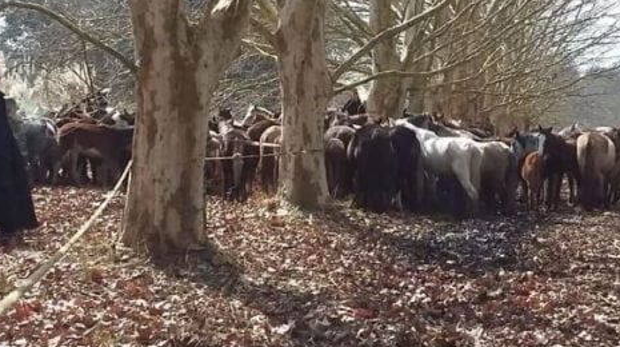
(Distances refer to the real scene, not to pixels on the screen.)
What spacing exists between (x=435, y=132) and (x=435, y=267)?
26.9 ft

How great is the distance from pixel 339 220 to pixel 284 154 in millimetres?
1766

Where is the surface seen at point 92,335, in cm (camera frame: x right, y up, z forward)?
(-159, -118, 683)

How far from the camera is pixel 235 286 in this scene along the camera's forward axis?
8996 millimetres

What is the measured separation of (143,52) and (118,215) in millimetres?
4660

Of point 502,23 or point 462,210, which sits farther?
point 502,23

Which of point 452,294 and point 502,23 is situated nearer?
point 452,294

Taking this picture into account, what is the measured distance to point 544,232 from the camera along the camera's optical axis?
1426 cm

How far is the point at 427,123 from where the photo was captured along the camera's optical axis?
1879cm

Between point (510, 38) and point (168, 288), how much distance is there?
1950 centimetres

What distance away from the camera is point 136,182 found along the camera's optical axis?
392 inches

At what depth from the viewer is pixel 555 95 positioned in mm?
30812

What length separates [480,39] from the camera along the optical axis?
23743 millimetres

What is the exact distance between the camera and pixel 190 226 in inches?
392

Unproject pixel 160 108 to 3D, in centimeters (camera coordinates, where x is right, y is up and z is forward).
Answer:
(-158, 69, 977)

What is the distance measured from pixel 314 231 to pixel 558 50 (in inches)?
892

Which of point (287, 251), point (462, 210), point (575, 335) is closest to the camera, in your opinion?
point (575, 335)

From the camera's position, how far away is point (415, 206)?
16.7 meters

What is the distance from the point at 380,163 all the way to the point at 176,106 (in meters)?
6.69

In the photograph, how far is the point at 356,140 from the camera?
16.5m

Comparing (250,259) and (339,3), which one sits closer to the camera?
(250,259)

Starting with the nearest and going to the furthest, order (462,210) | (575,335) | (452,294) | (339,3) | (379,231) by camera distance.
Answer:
(575,335)
(452,294)
(379,231)
(462,210)
(339,3)

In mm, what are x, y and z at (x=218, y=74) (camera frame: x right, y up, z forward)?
(-1011, 1094, 10129)
